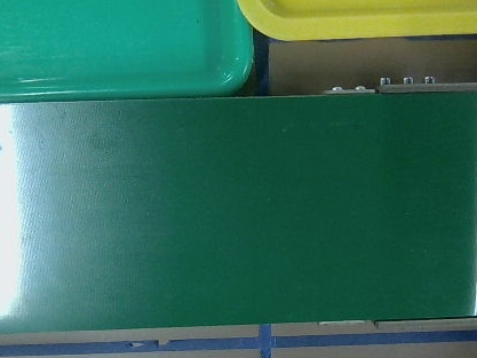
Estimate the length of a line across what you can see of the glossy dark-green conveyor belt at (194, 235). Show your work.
Real size ≈ 14.6 cm
Edges: (190, 100), (197, 324)
Apparent size = sqrt((197 - 190)^2 + (324 - 100)^2) = 224 px
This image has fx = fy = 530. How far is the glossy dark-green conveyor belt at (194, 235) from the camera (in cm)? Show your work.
Distance from the camera = focal length * real size / apparent size = 530 * 14.6 / 224 = 34.5 cm
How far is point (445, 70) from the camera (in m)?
0.40
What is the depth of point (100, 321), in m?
0.36
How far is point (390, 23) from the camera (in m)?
0.36
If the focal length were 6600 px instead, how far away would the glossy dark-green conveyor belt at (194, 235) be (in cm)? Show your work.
Distance from the camera = focal length * real size / apparent size = 6600 * 14.6 / 224 = 430.2 cm
